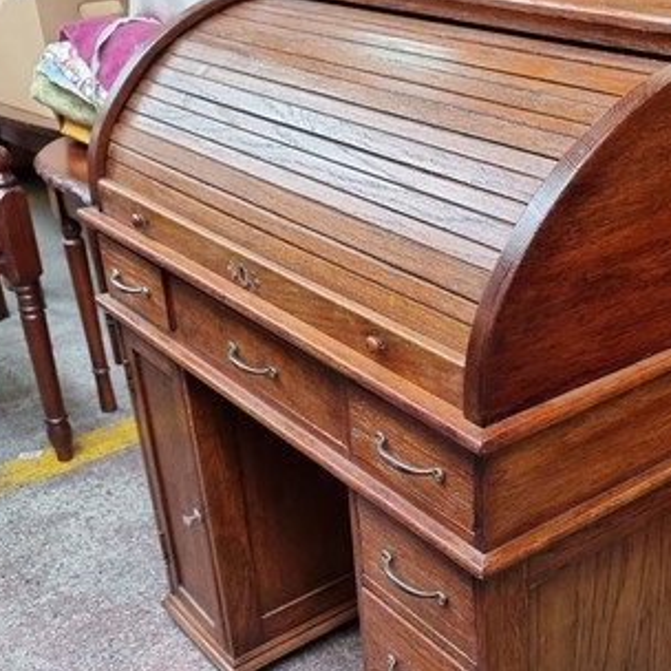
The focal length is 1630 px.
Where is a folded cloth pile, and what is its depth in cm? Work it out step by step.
Location: (87, 67)
Edges: (54, 111), (129, 16)
Apparent size = sqrt((129 - 54)**2 + (111 - 16)**2) = 121 px
True size ~ 22.2 cm
Distance from the camera = focal length * true size / apparent size = 1630 * 22.2 / 121 = 299.1 cm
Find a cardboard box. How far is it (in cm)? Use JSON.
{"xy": [29, 12], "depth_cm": 349.7}
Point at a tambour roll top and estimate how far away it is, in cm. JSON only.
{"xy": [484, 164], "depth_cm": 190.1}
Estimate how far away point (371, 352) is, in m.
1.947
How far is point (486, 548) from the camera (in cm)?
187.3
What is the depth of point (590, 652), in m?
2.120
